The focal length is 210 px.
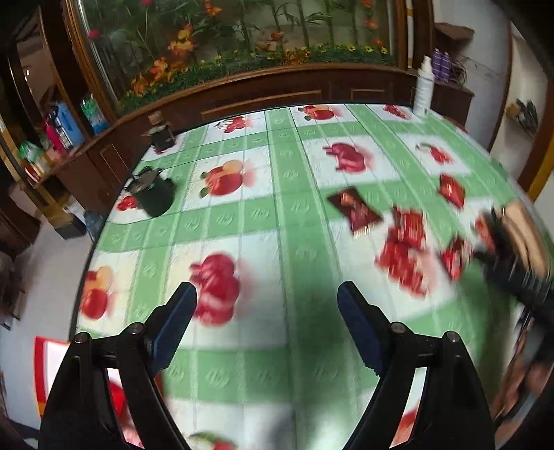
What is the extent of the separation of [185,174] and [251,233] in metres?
0.196

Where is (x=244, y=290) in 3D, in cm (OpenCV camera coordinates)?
(-2.3, 6.6, 21.7)

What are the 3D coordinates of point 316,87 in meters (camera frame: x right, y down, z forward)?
(0.273, -0.753, 0.957)

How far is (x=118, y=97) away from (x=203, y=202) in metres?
1.234

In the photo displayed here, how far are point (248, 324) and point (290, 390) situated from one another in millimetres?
78

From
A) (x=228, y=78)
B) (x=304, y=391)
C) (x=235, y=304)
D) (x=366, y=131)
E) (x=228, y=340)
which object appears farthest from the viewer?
(x=228, y=78)

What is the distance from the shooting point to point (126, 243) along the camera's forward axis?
0.943ft

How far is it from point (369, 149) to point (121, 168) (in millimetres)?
1402

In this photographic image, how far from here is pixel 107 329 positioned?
202 mm

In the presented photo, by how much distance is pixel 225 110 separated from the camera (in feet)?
3.308

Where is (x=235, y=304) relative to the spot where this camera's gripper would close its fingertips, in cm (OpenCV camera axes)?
(-3.2, 4.5, 7.8)

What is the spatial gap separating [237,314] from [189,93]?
111.6 cm

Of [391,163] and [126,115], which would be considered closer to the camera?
[391,163]

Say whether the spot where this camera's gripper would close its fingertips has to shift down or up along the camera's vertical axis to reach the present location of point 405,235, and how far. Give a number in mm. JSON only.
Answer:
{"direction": "up", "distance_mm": 25}

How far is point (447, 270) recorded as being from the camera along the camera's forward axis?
179mm

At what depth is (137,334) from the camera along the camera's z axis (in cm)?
6.5

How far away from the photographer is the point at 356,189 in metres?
0.271

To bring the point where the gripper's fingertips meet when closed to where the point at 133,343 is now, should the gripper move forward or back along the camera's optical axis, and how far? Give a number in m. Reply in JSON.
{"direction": "back", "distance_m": 0.070}

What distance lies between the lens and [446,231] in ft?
0.685

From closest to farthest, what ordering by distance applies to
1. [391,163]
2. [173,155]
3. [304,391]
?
[304,391]
[391,163]
[173,155]

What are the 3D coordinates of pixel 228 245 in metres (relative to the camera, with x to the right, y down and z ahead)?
(-0.047, 0.022, 0.255)

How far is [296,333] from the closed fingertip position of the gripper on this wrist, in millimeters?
87

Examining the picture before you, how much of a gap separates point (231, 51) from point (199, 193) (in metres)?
1.014

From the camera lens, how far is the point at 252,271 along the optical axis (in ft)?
0.751

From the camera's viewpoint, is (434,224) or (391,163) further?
(391,163)

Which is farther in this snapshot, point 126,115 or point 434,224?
point 126,115

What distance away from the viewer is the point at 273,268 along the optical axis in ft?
0.744
